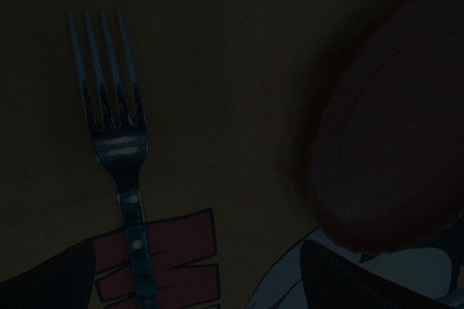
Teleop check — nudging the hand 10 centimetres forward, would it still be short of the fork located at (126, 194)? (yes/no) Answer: no
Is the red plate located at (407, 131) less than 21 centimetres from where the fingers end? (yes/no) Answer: yes
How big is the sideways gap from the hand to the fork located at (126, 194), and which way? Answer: Centering the tool tip on the fork located at (126, 194) calls for a sideways translation of 3.4 centimetres to the left.
